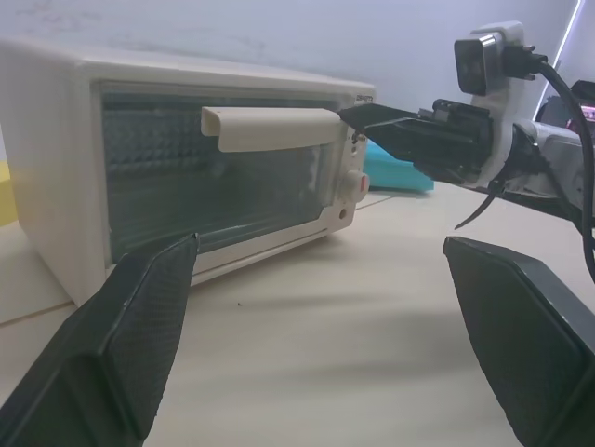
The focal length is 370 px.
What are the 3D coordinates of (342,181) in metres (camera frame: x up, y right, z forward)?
(0.043, 0.044, 0.364)

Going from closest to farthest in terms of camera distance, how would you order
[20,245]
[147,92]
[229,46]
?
[147,92], [20,245], [229,46]

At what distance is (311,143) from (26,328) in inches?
9.40

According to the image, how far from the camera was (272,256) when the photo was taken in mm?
373

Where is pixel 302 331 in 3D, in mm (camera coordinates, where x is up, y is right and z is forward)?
(-81, 4, 279)

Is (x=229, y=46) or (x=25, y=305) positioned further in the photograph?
(x=229, y=46)

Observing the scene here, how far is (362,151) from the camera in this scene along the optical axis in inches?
14.27

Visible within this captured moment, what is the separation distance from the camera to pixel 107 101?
0.624 ft

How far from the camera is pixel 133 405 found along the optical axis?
0.064 metres

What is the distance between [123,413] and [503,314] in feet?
0.245

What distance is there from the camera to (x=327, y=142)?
0.306 metres

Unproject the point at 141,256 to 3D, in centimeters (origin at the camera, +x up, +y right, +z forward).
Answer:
(-0.6, -3.2, 7.5)

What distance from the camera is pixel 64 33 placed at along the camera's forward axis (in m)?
0.500

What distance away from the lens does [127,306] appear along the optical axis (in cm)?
6.3

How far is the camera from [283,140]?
260 mm

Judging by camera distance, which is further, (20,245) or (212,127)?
(20,245)

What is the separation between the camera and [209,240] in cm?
28.3

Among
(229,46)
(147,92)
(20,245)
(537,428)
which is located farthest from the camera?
(229,46)

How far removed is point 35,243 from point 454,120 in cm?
33.9

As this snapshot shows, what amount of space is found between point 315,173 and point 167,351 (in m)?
0.281

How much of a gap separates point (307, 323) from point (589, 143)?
0.743ft

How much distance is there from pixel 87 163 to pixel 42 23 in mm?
442

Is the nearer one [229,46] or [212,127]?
[212,127]
